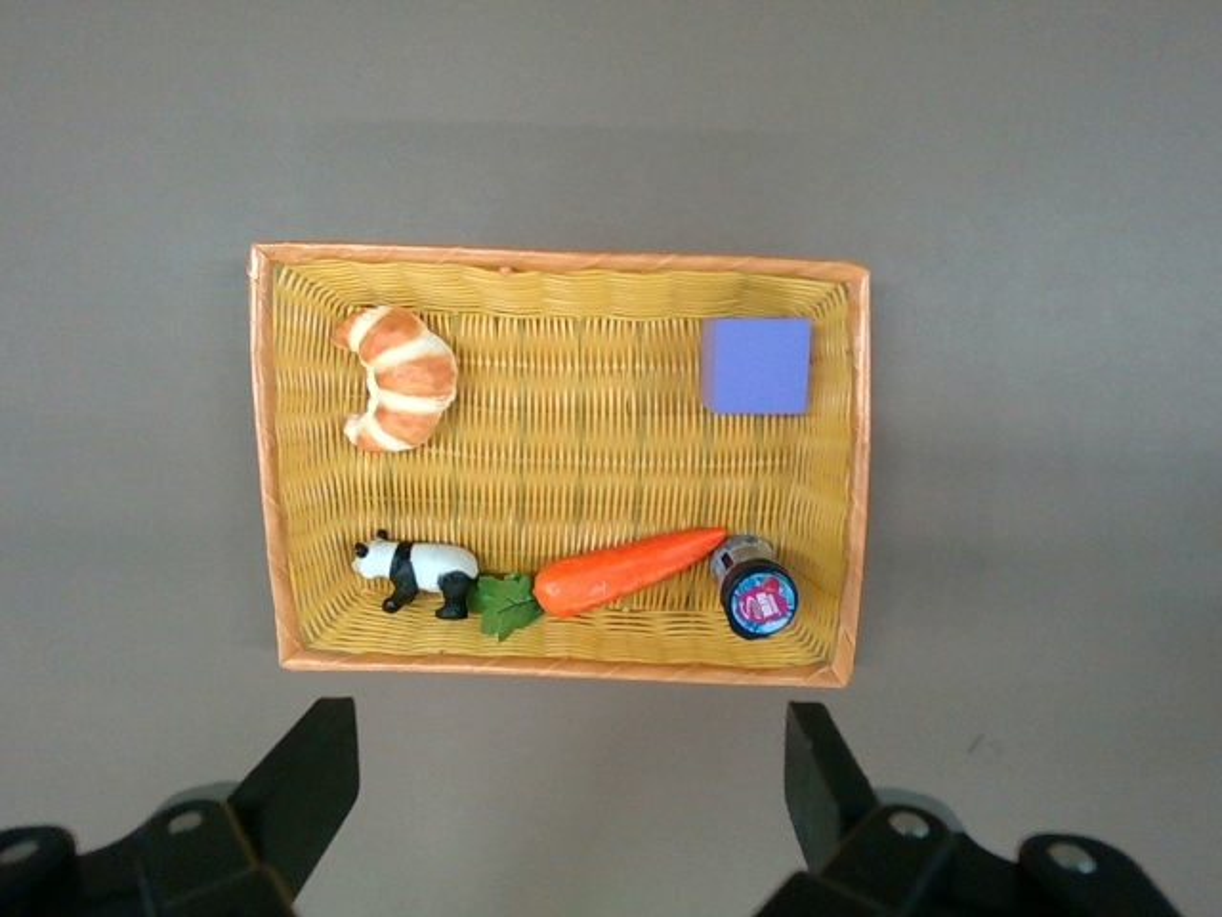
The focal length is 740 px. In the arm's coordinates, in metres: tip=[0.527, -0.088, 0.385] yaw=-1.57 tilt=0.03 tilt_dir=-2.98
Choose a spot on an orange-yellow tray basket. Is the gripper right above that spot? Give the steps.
Orange-yellow tray basket: pixel (552, 363)
Going straight down, the gripper lands at: (601, 490)
Gap right in the picture ≈ -0.032 m
Gap up in the picture ≈ 0.093 m
Picture right, in the arm's axes = (cos(yaw), sin(yaw)) = (cos(-1.57), sin(-1.57)) = (0.001, -1.000)
Picture up, in the arm's axes = (-sin(yaw), cos(yaw)) = (1.000, 0.001)
Move = gap right × picture right + gap up × picture up = -0.032 × (0.001, -1.000) + 0.093 × (1.000, 0.001) = (0.093, 0.032) m
New position = tip + move = (0.527, -0.088) + (0.093, 0.032) = (0.620, -0.056) m
Distance to move = √(0.093² + 0.032²) = 0.098 m
Lined up (within 0.02 m)? 0.098 ≥ 0.02, so no
